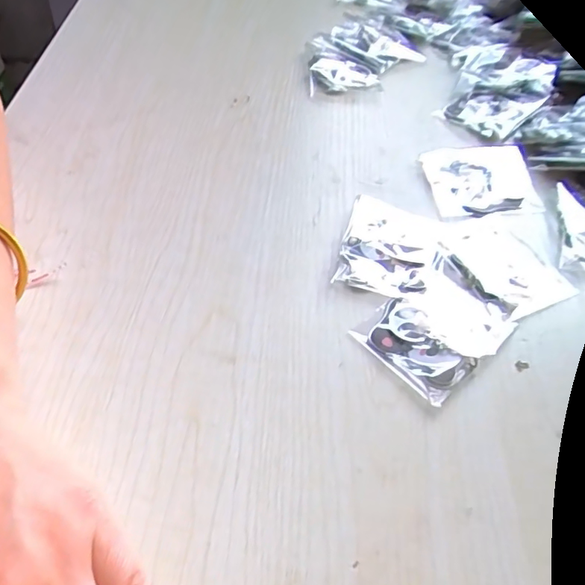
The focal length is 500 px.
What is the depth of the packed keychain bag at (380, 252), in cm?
29.0
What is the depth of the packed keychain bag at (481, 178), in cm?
33.2
